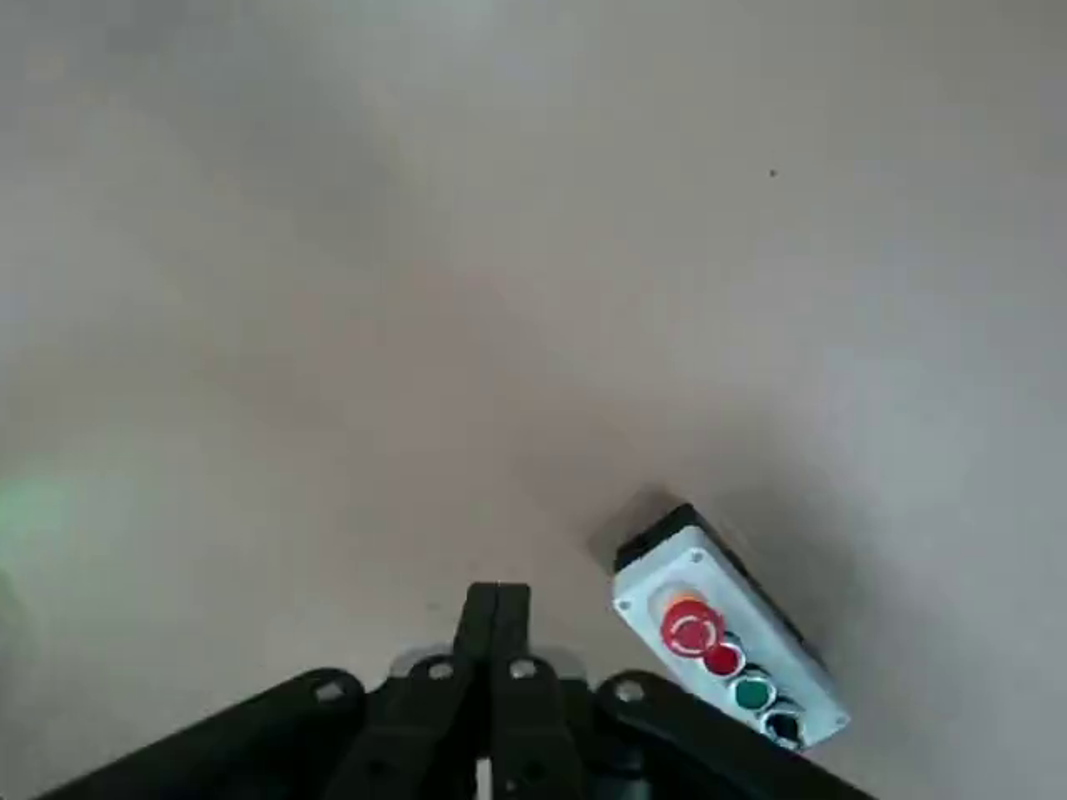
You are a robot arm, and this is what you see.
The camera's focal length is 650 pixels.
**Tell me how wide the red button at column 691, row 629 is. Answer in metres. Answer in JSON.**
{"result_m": 0.035}

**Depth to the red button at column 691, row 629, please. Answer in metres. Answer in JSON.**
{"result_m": 0.390}

